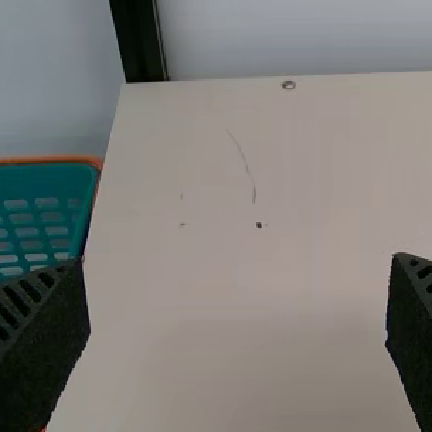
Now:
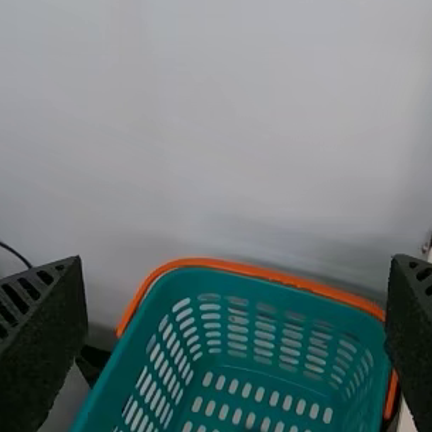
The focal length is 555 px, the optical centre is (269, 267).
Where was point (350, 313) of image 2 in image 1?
[64, 173]
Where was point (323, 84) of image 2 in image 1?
out of view
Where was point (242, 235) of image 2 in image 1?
out of view
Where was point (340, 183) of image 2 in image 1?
[24, 56]
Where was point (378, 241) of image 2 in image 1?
[97, 120]
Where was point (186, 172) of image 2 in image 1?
out of view
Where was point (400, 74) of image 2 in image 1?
out of view
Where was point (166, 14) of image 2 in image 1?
out of view
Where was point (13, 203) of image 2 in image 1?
out of view
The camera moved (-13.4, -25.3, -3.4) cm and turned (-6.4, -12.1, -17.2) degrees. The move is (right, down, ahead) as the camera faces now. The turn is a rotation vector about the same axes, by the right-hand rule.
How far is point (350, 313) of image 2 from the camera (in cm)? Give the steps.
Same point in image 1: (64, 173)
Lens distortion: small
Corrected for the turn = (64, 173) rotated by (6.4, 12.1, 17.2) degrees = (228, 76)
Parallax in y = 76 - 313 = -237 px
Pixels from centre = 76 - 267 = -191 px
Depth = (focal length * move down - pixels from centre * move ahead) / parallax = (555 * (-25.3) - (-191) * (-3.4)) / (-237) = (-14041.5 - 649.4) / (-237) = -14690.9 / (-237) = 62.0 cm
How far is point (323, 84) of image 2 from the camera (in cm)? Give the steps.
Same point in image 1: out of view, so can't triangulate
Depth: about 54.3 cm
